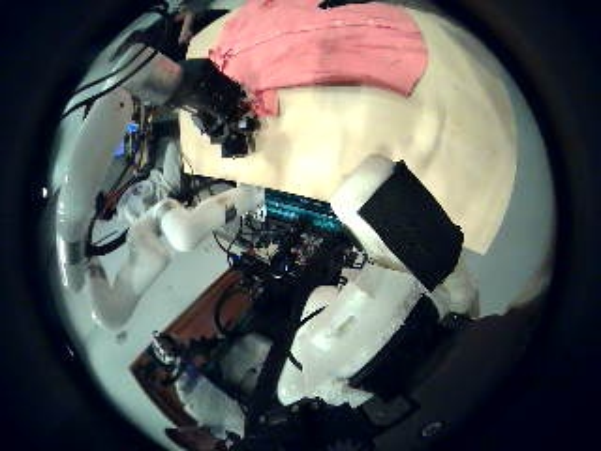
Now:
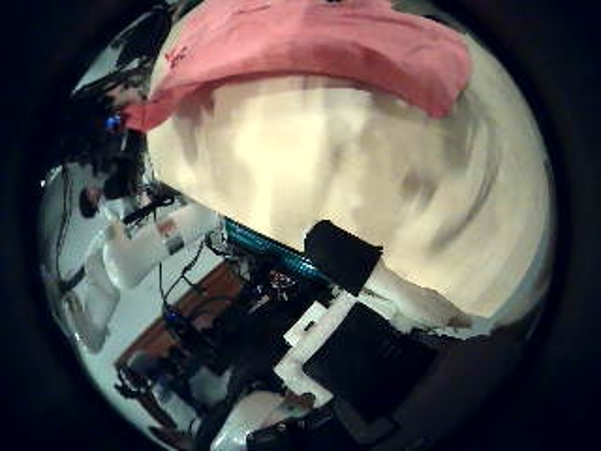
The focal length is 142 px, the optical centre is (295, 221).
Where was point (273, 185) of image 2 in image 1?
[314, 161]
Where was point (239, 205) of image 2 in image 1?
[287, 178]
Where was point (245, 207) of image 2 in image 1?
[291, 179]
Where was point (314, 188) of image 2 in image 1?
[339, 160]
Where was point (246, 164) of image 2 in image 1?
[296, 150]
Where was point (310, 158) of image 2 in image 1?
[336, 144]
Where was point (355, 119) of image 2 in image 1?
[358, 123]
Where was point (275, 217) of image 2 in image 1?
[314, 182]
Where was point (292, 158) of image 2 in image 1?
[326, 145]
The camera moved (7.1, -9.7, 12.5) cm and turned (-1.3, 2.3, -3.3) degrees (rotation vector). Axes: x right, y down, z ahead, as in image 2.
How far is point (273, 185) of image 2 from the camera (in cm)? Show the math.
Match in image 1: (314, 161)
Lens distortion: small
With the camera's turn undone = (314, 161) rotated by (1.3, -2.3, 3.3) degrees = (312, 159)
Shift in x = 312 - 273 = 39 px
Pixels from centre = 312 - 295 = 17 px
Depth = (focal length * move right - pixels from centre * move ahead) / shift = (142 * 7.1 - 17 * 12.5) / 39 = (1008.2 - 212.5) / 39 = 795.7 / 39 = 20.4 cm
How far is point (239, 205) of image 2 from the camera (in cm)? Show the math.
Match in image 1: (287, 178)
Lens distortion: small
With the camera's turn undone = (287, 178) rotated by (1.3, -2.3, 3.3) degrees = (284, 174)
Shift in x = 284 - 239 = 45 px
Pixels from centre = 284 - 295 = -11 px
Depth = (focal length * move right - pixels from centre * move ahead) / shift = (142 * 7.1 - (-11) * 12.5) / 45 = (1008.2 - (-137.5)) / 45 = 1145.7 / 45 = 25.5 cm
